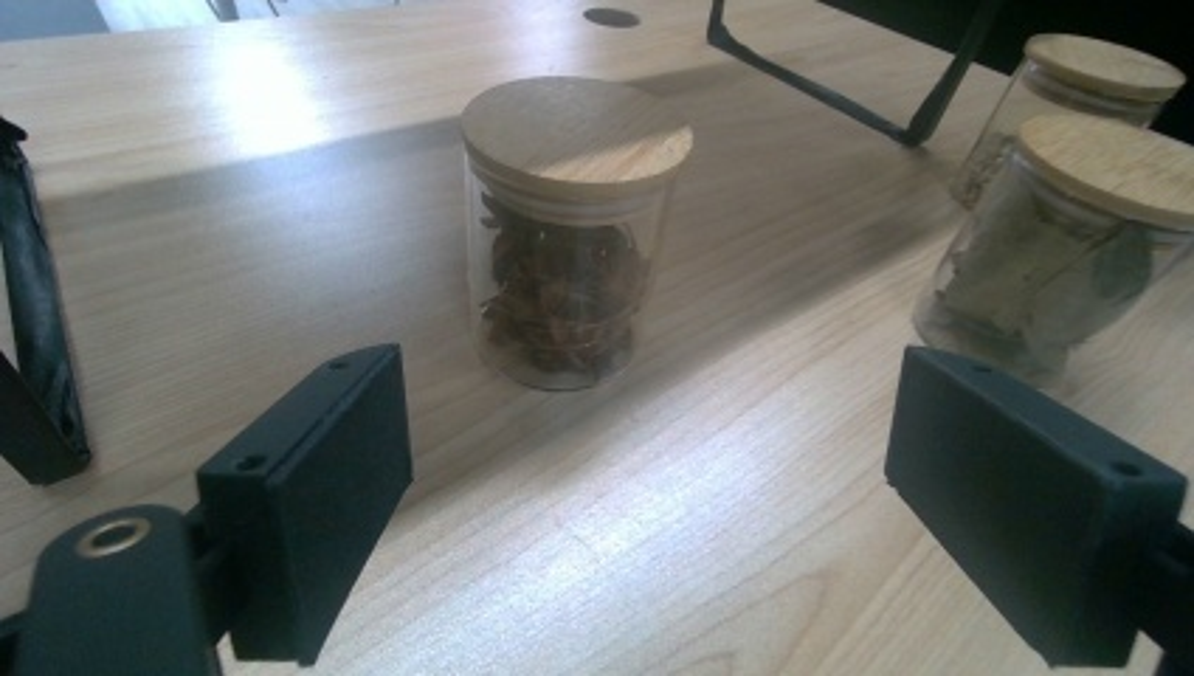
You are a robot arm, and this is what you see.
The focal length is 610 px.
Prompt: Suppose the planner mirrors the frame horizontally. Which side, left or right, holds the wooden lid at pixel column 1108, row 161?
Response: left

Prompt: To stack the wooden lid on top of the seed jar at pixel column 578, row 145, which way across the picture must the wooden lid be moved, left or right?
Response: left

